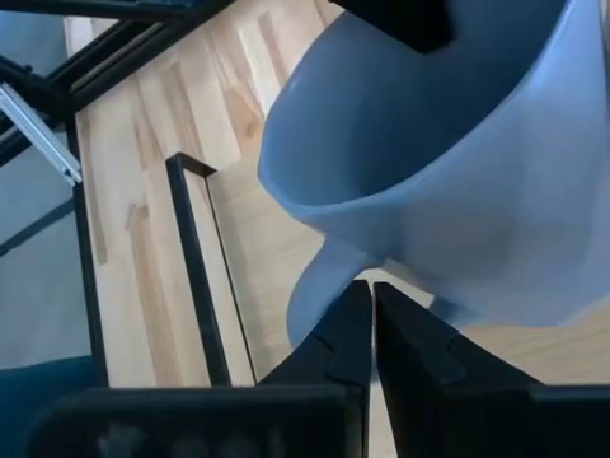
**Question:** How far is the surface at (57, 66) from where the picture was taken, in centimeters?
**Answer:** 62.7

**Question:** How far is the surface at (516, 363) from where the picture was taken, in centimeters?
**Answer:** 17.4

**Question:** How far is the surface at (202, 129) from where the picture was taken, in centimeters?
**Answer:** 49.1

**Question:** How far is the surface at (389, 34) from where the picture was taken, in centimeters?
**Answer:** 12.3

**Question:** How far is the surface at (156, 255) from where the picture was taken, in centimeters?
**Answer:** 48.3

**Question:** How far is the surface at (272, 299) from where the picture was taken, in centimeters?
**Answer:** 23.5

